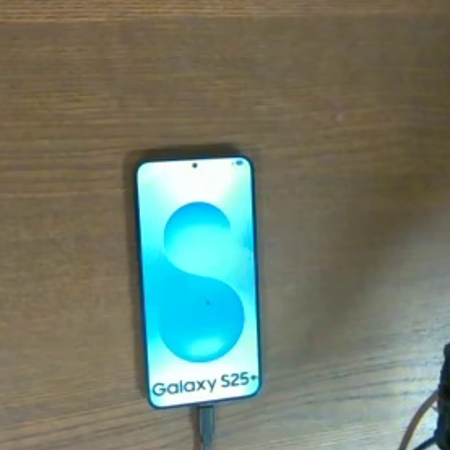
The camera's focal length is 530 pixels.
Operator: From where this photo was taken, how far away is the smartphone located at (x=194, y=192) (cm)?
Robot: 32.6 cm.
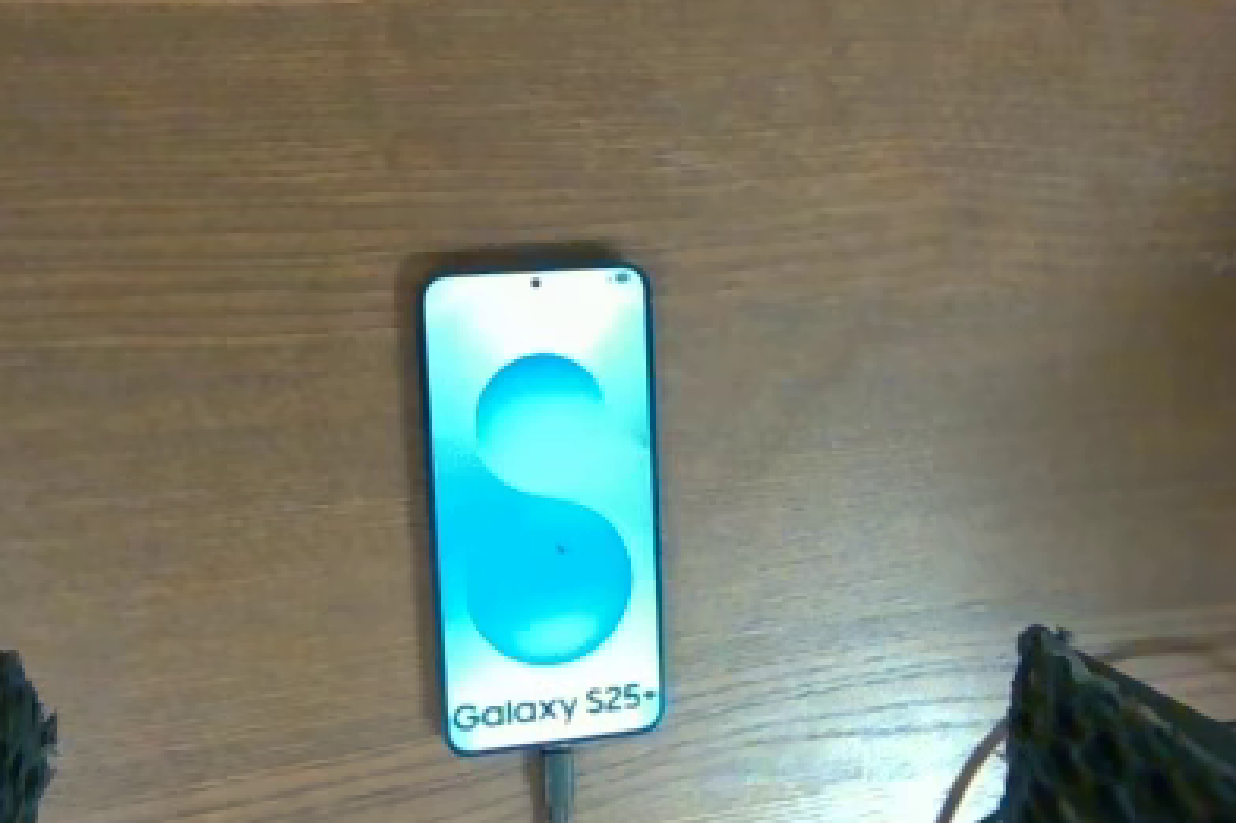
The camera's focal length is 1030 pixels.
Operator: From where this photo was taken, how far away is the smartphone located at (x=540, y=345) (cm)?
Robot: 32.7 cm.
